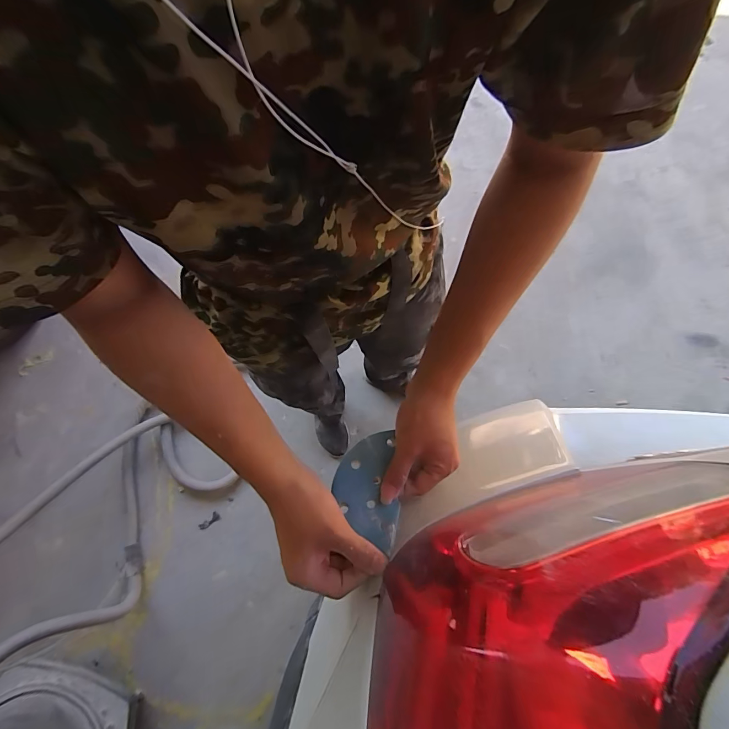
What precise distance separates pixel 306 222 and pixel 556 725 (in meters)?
0.39

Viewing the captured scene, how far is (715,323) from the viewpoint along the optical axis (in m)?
1.35

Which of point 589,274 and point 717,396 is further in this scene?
point 589,274

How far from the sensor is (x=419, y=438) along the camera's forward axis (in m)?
0.37

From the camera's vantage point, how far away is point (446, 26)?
0.20 meters

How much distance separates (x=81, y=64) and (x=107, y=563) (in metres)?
1.30

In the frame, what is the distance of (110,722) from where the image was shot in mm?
871

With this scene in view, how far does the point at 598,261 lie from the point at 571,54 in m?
1.57

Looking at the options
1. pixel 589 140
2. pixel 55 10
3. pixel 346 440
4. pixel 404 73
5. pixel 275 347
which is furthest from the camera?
pixel 346 440

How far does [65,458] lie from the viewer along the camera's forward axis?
114.2 cm

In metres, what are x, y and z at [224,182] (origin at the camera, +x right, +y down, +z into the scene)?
(-0.086, -0.111, 0.230)

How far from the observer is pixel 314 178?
280 millimetres

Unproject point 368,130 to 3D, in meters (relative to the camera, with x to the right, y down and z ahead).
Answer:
(0.002, -0.160, 0.257)

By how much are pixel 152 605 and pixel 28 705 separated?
10.78 inches

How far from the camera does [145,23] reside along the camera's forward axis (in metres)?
0.15

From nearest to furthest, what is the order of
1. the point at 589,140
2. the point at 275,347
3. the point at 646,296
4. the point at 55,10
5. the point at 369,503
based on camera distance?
1. the point at 55,10
2. the point at 589,140
3. the point at 369,503
4. the point at 275,347
5. the point at 646,296

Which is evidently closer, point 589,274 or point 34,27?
point 34,27

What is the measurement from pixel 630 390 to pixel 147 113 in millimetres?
1514

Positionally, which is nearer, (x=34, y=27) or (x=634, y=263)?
(x=34, y=27)

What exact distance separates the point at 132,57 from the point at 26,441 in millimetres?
1462

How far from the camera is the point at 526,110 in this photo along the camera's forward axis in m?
0.28

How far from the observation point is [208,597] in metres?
1.02

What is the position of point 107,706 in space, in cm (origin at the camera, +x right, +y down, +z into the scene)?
(-60.7, 80.8, 88.6)
